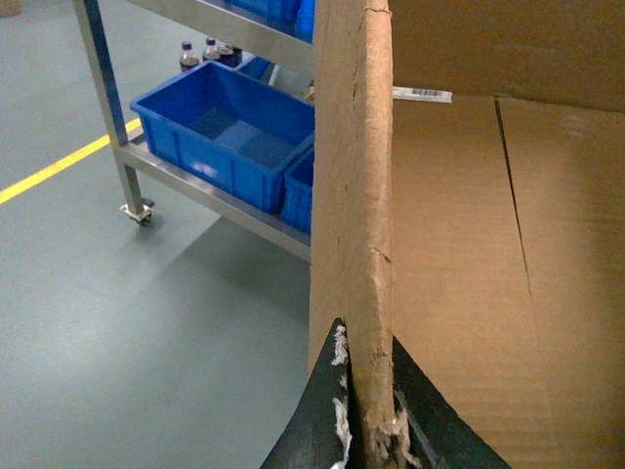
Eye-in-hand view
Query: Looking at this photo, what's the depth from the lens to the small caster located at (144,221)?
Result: 141.9 cm
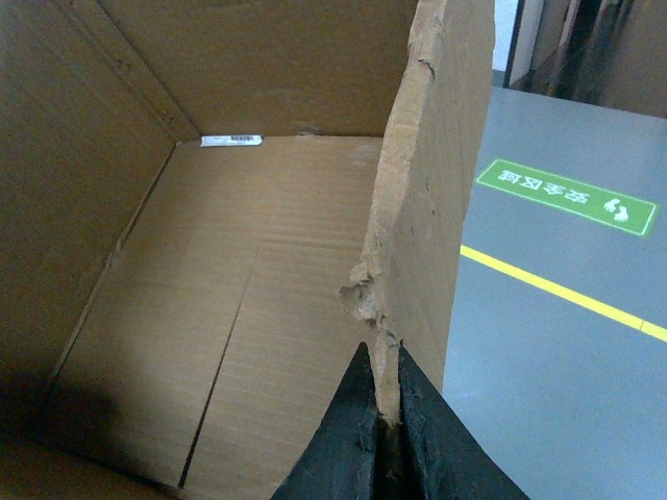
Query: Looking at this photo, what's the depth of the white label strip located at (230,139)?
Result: 39.8 cm
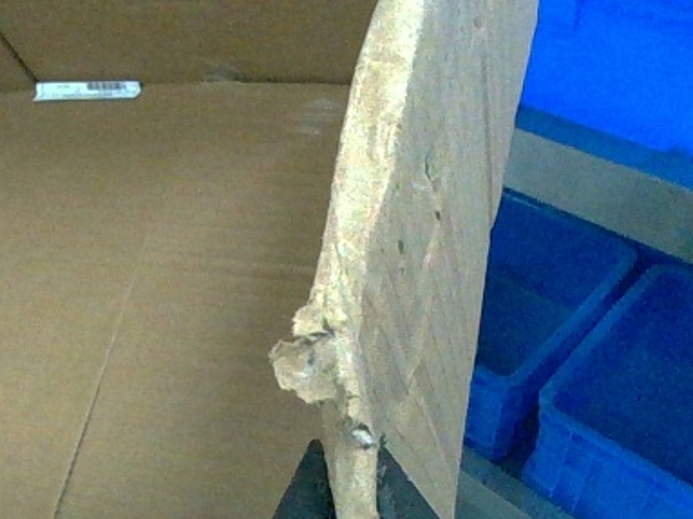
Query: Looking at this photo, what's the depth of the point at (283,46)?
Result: 35.7 cm
